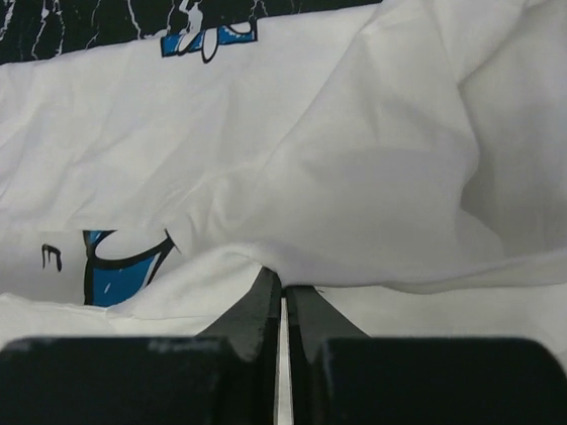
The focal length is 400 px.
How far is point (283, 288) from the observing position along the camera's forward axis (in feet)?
0.372

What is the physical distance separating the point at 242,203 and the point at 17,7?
0.879ft

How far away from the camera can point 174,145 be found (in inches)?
10.65

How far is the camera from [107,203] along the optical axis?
0.292m

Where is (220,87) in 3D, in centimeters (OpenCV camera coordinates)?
(-4.1, -8.2, 25.9)

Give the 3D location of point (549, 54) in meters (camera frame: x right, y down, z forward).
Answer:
(0.133, -0.079, 0.195)

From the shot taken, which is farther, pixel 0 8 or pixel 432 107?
pixel 0 8

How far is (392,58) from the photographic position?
0.701 feet

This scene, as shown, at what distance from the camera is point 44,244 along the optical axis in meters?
0.311

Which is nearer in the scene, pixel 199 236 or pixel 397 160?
pixel 397 160

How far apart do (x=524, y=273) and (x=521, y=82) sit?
9.7 centimetres

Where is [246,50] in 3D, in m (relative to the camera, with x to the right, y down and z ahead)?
(-0.024, -0.103, 0.254)

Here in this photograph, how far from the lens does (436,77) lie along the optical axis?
0.207 meters

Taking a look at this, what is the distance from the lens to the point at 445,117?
0.206 metres

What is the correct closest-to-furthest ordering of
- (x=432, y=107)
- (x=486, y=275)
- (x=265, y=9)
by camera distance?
(x=486, y=275), (x=432, y=107), (x=265, y=9)

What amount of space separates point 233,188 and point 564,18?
196mm

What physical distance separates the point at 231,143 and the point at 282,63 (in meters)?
0.059

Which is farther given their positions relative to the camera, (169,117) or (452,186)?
(169,117)

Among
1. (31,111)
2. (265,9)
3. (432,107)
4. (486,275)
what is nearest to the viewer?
(486,275)

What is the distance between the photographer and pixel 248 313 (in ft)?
0.307

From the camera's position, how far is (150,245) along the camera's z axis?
0.911ft

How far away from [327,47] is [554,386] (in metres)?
0.237
